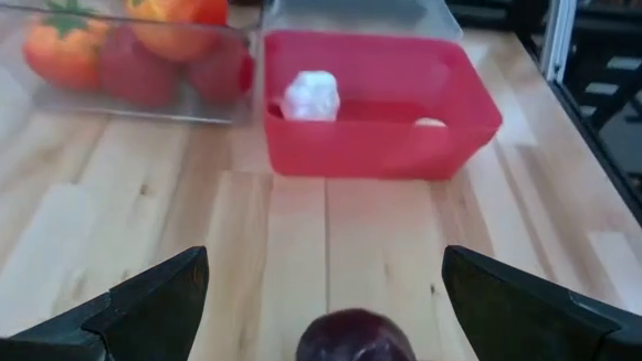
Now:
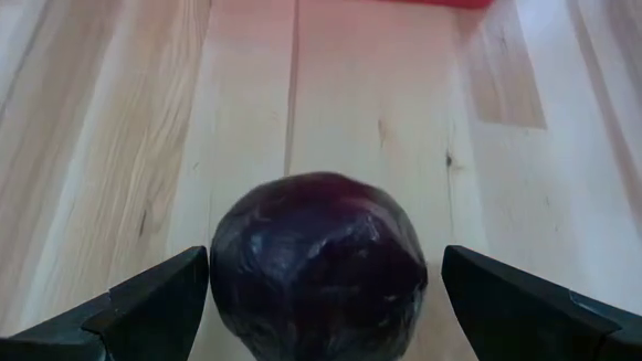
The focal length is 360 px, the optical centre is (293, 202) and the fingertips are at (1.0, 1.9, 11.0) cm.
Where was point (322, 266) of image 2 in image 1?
out of view
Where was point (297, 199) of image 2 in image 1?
[343, 329]
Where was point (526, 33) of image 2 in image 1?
[478, 196]
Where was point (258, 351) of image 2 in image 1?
out of view
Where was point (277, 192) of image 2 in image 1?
[332, 322]
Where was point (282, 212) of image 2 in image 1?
[336, 334]
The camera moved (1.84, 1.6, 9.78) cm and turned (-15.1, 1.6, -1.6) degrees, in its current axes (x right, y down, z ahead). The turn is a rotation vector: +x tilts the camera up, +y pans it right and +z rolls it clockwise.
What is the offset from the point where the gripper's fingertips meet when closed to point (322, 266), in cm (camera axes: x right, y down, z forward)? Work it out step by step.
In image 1: out of view, so can't triangulate
Estimated depth: about 8.5 cm
Right of the camera = (x - centre x) * depth / focal length = (322 - 293) * 8.5 / 360 = 0.7 cm
Down from the camera = (y - centre y) * depth / focal length = (266 - 202) * 8.5 / 360 = 1.5 cm
Offset = (right, down, depth) - fingertips = (0.7, 1.5, 8.5) - (1.0, 1.9, 11.0) = (-0.3, -0.4, -2.5) cm
Between the fingers? maybe
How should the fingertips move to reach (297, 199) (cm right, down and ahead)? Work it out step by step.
In image 1: (343, 329)
Lens distortion: small
Corrected for the turn = (343, 329) rotated by (15.1, -1.6, 1.6) degrees = (328, 230)
Parallax in x = 328 - 297 = 31 px
Pixels from centre = 328 - 293 = 35 px
Depth = (focal length * move right - pixels from centre * move ahead) / parallax = (360 * 1.84 - 35 * 9.78) / 31 = (662.4 - 342.3) / 31 = 320.1 / 31 = 10.3 cm
Right of the camera = (x - centre x) * depth / focal length = (297 - 293) * 10.3 / 360 = 0.1 cm
Down from the camera = (y - centre y) * depth / focal length = (199 - 202) * 10.3 / 360 = -0.1 cm
Offset = (right, down, depth) - fingertips = (0.1, -0.1, 10.3) - (1.0, 1.9, 11.0) = (-0.9, -2.0, -0.7) cm
Between the fingers? no
